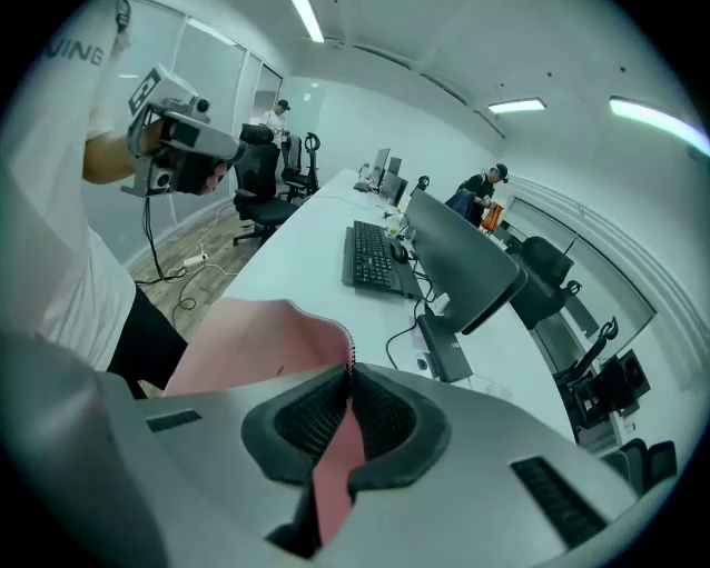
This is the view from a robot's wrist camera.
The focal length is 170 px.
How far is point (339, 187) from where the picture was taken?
4.5 feet

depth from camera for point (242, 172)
3.7 feet

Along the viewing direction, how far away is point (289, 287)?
1.3 feet

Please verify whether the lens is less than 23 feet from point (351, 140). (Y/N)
Y

